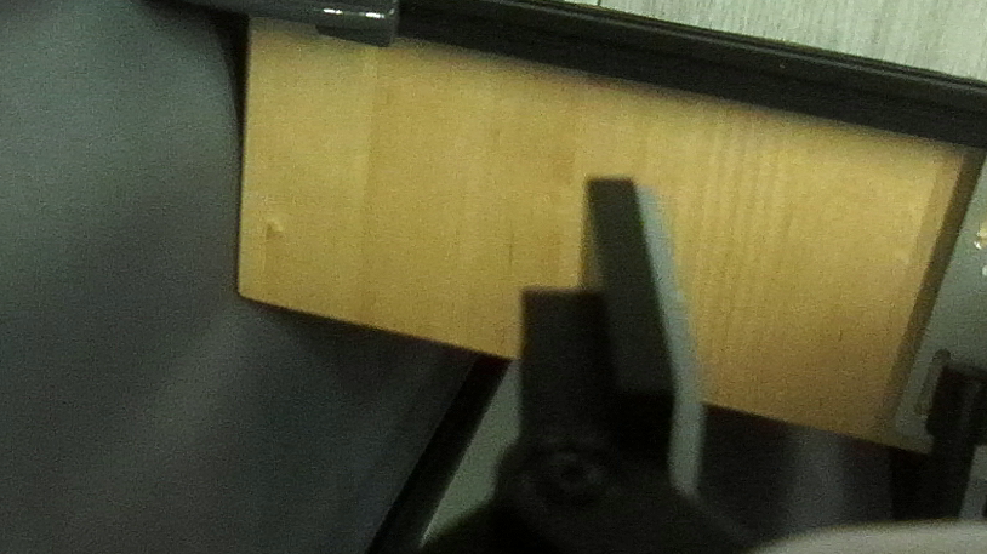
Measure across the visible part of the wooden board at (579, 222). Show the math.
Actual size ≈ 29.0 cm
Edges: (245, 152), (929, 296)
Size in the image = √((929 - 245)² + (296 - 152)²) = 699 px
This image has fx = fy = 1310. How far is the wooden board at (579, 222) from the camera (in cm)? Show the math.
Distance from the camera = focal length × actual size / size in the image = 1310 × 29.0 / 699 = 54.3 cm
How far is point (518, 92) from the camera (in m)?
0.525
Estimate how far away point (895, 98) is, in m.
0.478
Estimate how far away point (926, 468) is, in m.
0.517
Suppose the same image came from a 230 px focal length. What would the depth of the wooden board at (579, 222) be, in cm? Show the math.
Distance from the camera = focal length × actual size / size in the image = 230 × 29.0 / 699 = 9.5 cm
